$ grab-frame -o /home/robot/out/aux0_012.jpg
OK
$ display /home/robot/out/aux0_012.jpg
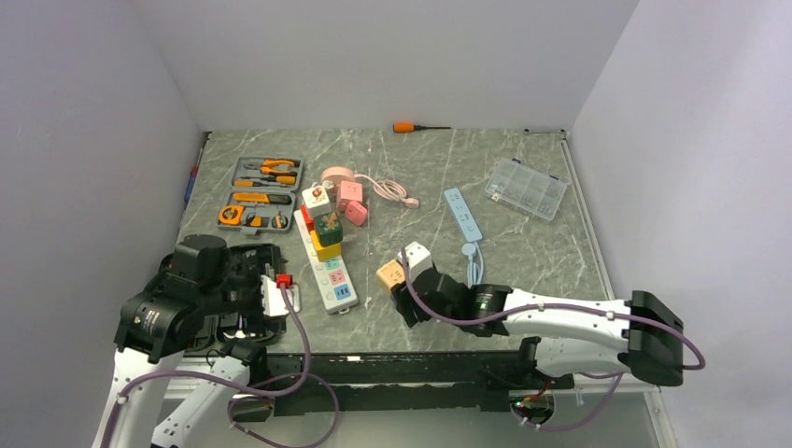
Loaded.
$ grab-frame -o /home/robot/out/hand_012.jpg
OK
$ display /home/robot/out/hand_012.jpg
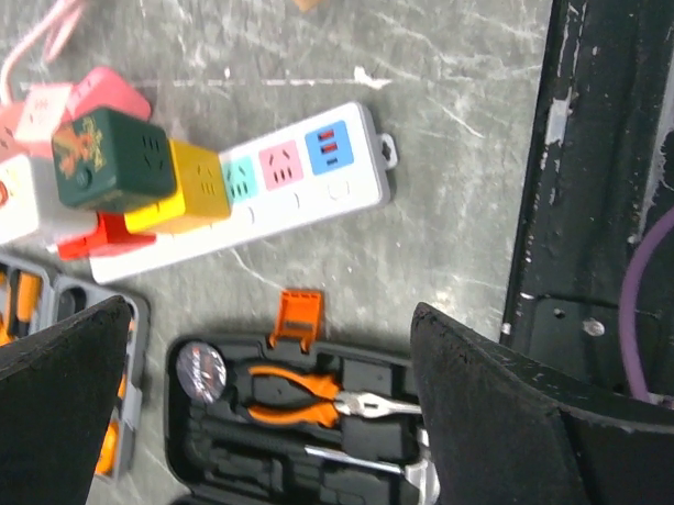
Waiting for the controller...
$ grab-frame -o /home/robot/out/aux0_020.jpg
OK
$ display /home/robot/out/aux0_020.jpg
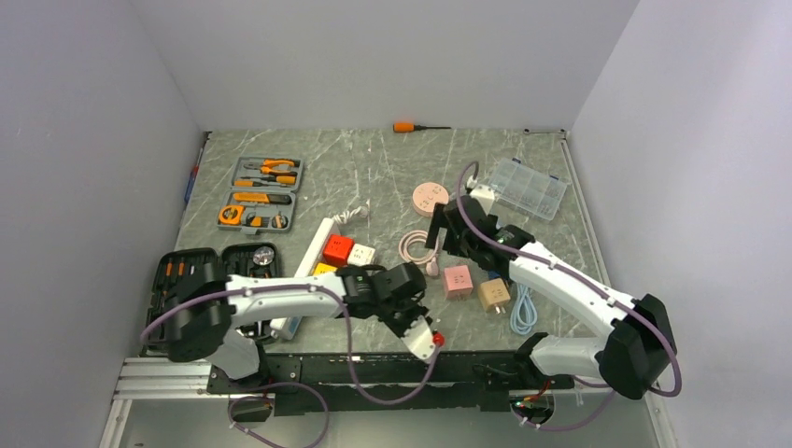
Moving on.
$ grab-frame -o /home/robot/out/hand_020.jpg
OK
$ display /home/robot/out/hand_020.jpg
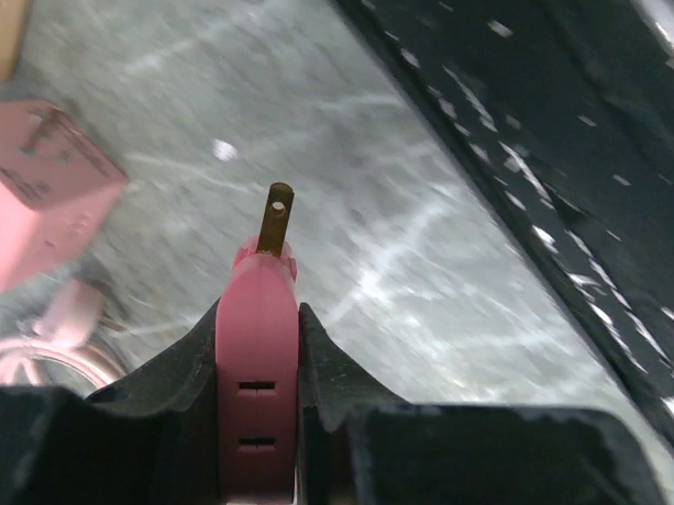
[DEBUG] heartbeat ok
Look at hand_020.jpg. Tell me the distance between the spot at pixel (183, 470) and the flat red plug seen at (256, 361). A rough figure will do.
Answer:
3 cm
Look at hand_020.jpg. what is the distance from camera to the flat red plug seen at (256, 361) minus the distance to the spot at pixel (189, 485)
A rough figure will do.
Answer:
2 cm
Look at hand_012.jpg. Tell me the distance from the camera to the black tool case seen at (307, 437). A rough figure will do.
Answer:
39 cm
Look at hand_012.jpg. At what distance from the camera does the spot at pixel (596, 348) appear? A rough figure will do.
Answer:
33 cm
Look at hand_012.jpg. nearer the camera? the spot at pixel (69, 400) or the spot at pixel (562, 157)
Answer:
the spot at pixel (69, 400)
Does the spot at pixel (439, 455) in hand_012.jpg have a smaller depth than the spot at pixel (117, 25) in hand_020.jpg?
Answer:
yep
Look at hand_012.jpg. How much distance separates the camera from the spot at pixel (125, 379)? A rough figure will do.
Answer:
45 cm
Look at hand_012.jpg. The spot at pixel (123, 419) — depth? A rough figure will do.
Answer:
45 cm
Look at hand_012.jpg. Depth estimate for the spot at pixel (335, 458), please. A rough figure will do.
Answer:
38 cm
